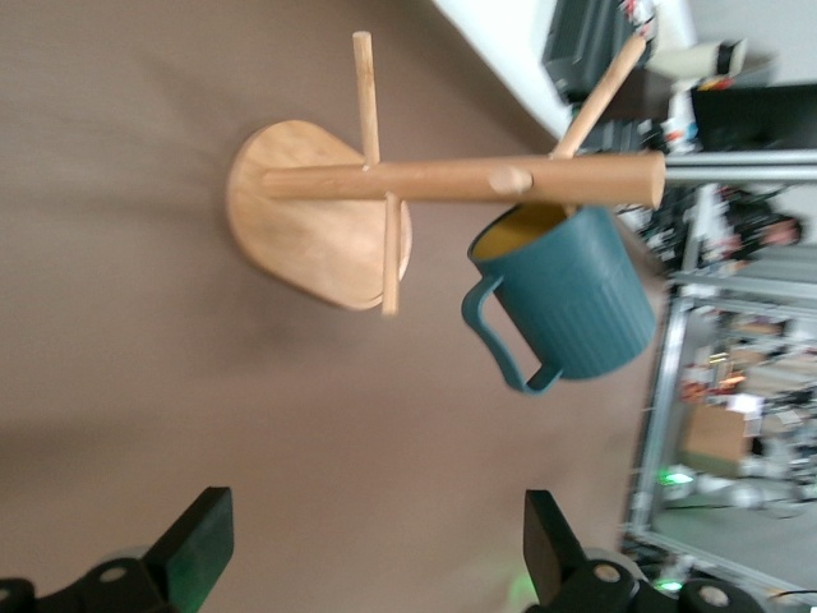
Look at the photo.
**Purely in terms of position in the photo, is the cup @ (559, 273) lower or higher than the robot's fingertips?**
The cup @ (559, 273) is higher in the photo.

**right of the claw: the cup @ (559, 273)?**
yes

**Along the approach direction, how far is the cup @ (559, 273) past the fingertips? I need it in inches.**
3.8 in ahead.

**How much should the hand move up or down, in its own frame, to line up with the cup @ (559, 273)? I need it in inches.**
Shift 2.9 in up.

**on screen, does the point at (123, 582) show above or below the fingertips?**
In the frame, the point at (123, 582) is below the fingertips.

